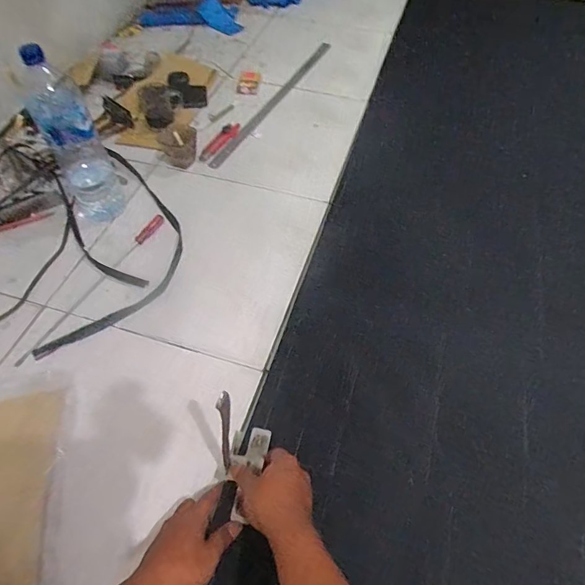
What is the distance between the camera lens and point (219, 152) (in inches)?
39.46

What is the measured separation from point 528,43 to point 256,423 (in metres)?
1.693

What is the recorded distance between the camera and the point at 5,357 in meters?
0.666

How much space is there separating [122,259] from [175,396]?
0.975 ft

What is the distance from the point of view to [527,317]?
65.5cm

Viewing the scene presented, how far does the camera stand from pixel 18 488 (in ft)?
1.792

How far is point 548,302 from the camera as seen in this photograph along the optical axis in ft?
2.178

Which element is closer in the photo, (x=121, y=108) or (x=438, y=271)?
(x=438, y=271)

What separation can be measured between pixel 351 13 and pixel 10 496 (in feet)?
5.099

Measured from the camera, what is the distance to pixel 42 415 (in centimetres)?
62.6

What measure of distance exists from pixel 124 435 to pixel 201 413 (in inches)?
4.31

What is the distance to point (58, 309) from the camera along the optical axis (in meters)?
0.719

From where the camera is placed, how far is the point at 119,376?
25.48 inches

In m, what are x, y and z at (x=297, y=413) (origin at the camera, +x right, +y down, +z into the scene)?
(0.008, 0.173, 0.618)

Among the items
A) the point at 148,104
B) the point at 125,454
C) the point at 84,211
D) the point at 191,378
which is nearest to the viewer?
the point at 125,454

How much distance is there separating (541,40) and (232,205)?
4.610 feet

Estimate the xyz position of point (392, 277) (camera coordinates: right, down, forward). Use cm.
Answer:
(16.6, -2.4, 71.5)

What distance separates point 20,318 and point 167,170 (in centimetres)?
42.9

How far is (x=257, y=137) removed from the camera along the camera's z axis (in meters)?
1.017

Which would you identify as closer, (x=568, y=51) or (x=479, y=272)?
(x=479, y=272)

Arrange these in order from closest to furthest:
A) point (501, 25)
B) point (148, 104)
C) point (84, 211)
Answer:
point (84, 211)
point (148, 104)
point (501, 25)

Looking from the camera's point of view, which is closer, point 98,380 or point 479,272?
point 98,380

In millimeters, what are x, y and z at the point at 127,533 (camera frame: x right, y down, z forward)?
(-208, 304, 541)
